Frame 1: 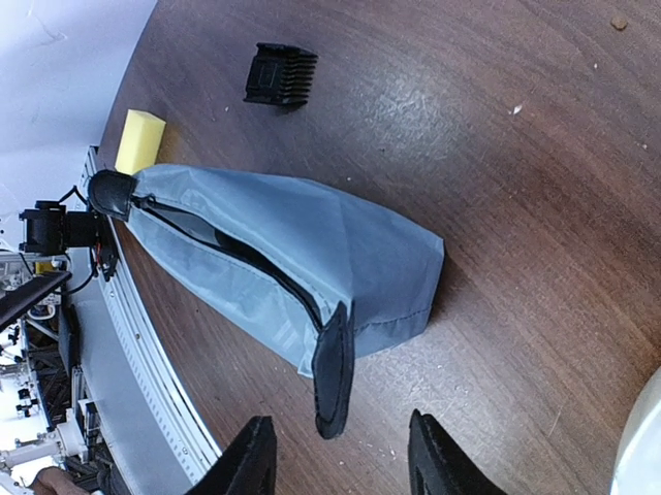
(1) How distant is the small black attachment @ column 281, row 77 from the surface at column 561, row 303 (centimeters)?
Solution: Approximately 24.3 centimeters
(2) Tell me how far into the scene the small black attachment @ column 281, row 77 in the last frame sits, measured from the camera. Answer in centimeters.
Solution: Approximately 24.8 centimeters
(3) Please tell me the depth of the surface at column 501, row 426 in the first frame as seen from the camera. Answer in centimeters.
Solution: Approximately 16.8 centimeters
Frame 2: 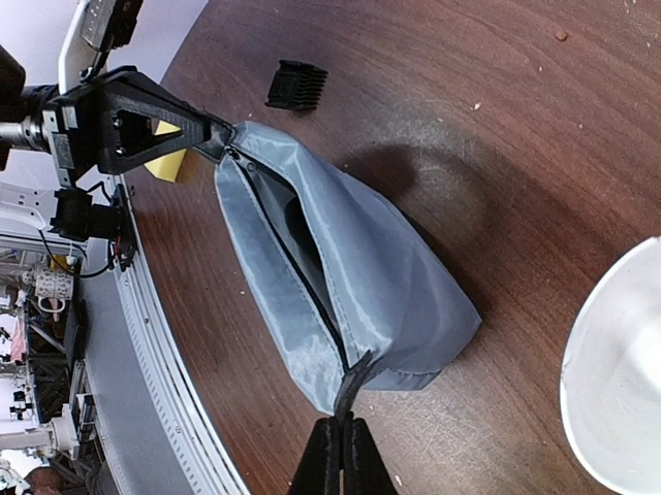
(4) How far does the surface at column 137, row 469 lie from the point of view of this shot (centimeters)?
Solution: Approximately 49.6 centimeters
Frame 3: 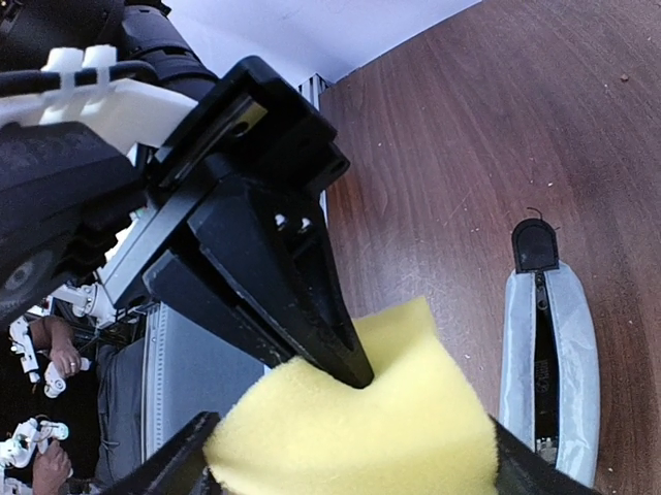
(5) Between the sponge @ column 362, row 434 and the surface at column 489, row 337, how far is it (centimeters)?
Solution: Approximately 27.4 centimeters
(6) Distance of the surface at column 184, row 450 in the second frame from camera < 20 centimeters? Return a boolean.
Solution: False
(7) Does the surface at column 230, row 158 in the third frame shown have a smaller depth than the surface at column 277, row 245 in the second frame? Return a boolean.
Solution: True
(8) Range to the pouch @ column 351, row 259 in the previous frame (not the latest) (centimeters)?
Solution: Approximately 14.0 centimeters
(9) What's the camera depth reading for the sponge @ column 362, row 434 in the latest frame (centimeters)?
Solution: Approximately 7.7 centimeters
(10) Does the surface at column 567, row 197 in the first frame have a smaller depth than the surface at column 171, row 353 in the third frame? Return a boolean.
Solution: True
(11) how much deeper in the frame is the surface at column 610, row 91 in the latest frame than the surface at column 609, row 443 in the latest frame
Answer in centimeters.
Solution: Approximately 8.7 centimeters
